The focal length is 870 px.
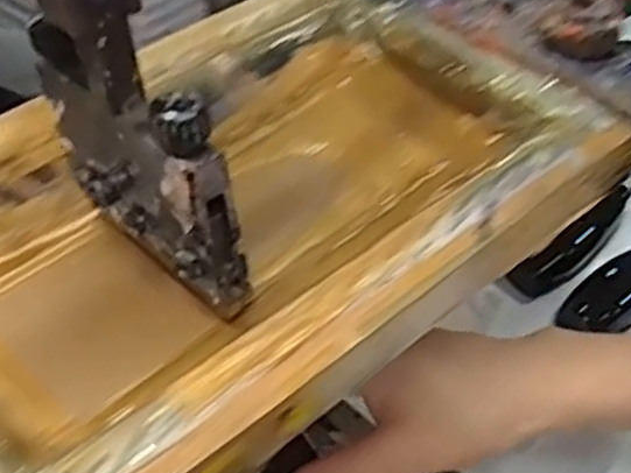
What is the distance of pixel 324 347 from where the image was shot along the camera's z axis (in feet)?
0.776

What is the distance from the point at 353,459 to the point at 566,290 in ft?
0.846

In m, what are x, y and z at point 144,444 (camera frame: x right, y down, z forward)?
(-0.042, 0.052, 0.218)

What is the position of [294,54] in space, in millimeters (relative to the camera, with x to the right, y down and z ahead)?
(-8, -74, 357)

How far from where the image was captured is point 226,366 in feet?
0.762

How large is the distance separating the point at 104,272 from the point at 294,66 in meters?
0.118

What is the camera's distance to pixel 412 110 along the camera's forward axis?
34.3 centimetres

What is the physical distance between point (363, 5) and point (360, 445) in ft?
0.592

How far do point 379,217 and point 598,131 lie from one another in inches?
3.21

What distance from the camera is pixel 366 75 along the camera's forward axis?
1.148 ft

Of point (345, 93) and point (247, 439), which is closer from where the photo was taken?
point (247, 439)

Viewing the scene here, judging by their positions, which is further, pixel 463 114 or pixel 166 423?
pixel 463 114

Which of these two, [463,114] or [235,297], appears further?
[463,114]

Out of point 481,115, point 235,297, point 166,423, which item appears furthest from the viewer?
point 481,115

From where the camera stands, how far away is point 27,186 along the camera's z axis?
30.0cm

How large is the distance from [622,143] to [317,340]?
12.9 cm

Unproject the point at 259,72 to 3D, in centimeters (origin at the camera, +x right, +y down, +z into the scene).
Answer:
(-2.2, -6.5, 35.0)

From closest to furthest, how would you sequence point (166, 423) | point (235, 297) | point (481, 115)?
point (166, 423) < point (235, 297) < point (481, 115)

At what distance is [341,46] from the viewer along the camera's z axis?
0.363m

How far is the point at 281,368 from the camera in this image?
0.232m

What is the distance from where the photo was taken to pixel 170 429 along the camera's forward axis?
0.220 meters

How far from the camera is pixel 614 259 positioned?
539 mm

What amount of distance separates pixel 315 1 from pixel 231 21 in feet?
0.118
